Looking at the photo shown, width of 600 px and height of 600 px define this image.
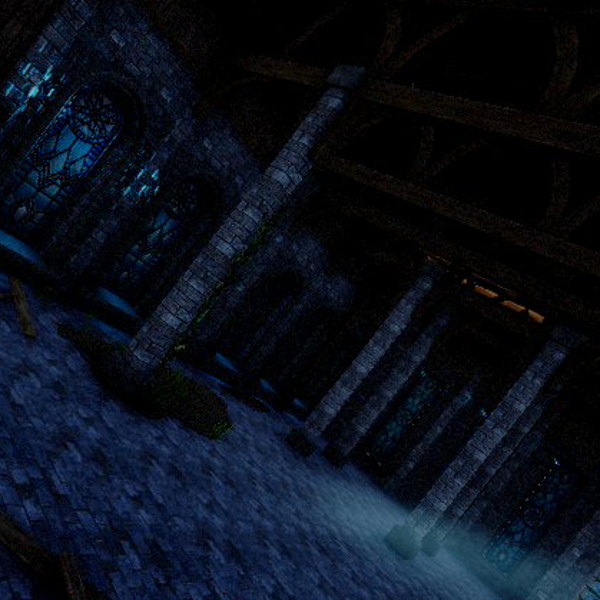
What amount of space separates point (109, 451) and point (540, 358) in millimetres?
11104

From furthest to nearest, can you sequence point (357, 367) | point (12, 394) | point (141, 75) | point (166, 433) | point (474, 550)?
point (474, 550)
point (357, 367)
point (141, 75)
point (166, 433)
point (12, 394)

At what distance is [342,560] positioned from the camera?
8423 mm

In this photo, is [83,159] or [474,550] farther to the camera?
[474,550]

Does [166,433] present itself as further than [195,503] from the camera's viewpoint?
Yes

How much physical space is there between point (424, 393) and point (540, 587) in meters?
8.14

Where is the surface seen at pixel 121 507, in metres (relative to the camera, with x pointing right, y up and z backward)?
(-1.99, -2.30, -4.79)

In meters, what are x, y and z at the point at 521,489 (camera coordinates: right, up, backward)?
(8.46, -7.33, -18.43)

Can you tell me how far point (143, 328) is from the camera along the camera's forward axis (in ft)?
26.1

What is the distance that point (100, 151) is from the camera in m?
9.80

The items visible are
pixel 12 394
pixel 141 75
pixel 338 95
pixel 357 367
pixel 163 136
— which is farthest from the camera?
pixel 357 367

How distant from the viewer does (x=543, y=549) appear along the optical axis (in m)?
17.4

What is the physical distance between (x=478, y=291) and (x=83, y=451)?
663 inches

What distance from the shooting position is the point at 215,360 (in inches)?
575

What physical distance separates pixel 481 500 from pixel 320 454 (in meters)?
7.01

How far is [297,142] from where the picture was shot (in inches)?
326

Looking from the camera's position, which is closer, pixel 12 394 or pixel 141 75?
pixel 12 394

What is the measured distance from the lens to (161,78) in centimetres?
964

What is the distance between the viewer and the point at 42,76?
8.02m

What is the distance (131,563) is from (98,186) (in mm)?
7935

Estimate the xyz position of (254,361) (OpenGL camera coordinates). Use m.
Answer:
(-1.73, -2.26, -16.54)

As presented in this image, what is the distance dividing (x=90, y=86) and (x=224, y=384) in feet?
32.3

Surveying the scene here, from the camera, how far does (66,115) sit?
29.5ft
